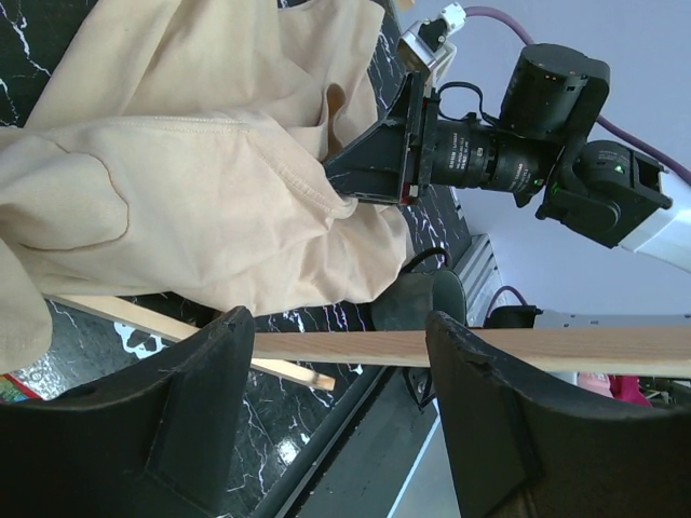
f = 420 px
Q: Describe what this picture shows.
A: Beige fabric lies on a black marble-patterned surface with another robot arm's gripper at its edge, while wooden bars and the camera's own dark gripper fingers are seen in the lower part of the photo.
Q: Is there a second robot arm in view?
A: Yes, another robot arm is visible at the upper right.
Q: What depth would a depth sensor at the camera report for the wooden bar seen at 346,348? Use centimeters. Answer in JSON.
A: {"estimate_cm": 23.1}
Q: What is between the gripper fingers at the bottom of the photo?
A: A light-coloured wooden bar is between the gripper fingers.
